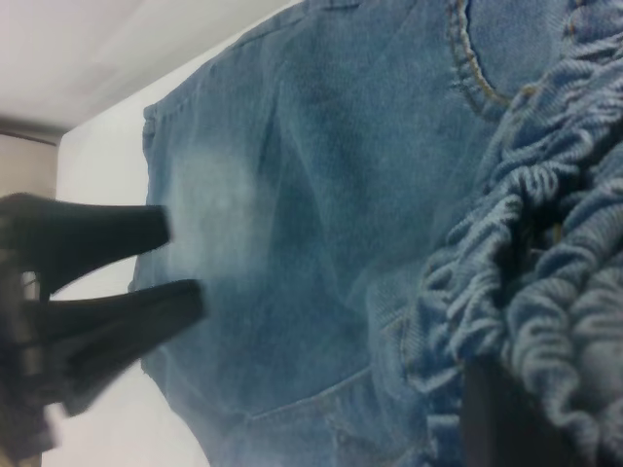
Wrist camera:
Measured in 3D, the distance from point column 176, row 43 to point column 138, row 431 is 15 in.
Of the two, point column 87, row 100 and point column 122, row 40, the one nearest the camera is point column 122, row 40.
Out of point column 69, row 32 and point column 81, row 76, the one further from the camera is point column 81, row 76.
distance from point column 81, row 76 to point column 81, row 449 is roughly 18 in
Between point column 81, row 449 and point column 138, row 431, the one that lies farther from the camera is point column 81, row 449.
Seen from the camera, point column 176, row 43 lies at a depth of 24 in.
